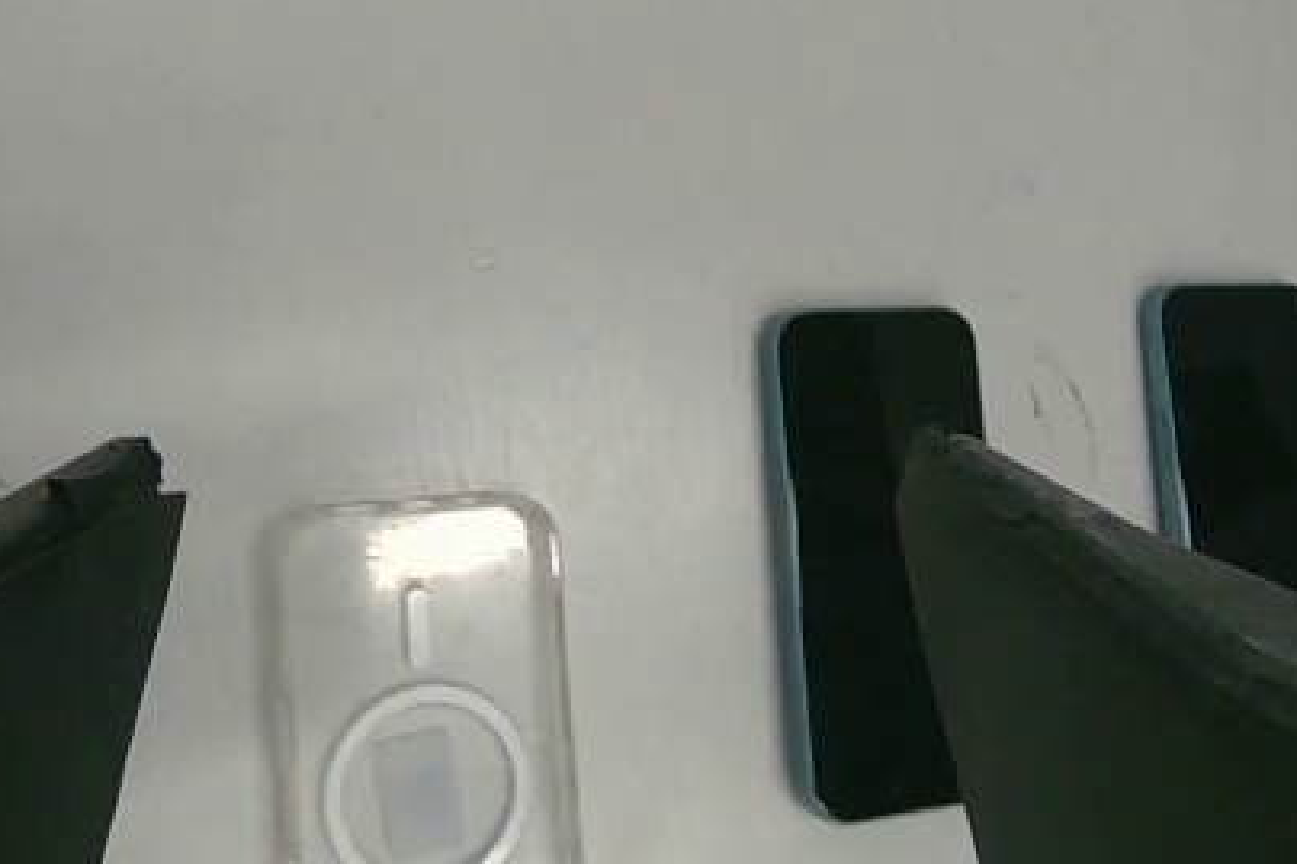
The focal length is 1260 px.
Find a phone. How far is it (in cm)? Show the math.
Location: (855, 377)
Edge pixels: (868, 312), (893, 813)
Apparent size = sqrt((893 - 868)**2 + (813 - 312)**2) = 502 px
Real size ~ 14.3 cm
Depth = focal length * real size / apparent size = 1260 * 14.3 / 502 = 35.9 cm
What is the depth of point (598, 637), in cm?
34.1
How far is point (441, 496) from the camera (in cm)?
33.4
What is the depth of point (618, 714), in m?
0.34
